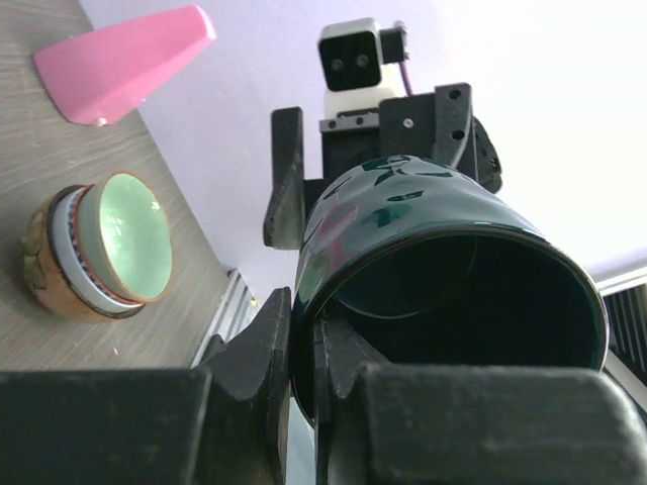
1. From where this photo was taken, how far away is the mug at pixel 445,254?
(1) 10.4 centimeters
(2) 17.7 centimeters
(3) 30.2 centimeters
(2)
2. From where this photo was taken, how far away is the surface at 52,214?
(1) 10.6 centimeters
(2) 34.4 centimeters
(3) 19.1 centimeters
(2)
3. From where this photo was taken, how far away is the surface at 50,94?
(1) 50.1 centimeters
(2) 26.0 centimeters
(1)
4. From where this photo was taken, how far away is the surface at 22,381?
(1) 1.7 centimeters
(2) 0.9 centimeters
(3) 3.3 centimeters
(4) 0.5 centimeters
(3)
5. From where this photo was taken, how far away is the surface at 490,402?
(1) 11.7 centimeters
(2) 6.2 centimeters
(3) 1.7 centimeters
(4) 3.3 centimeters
(4)
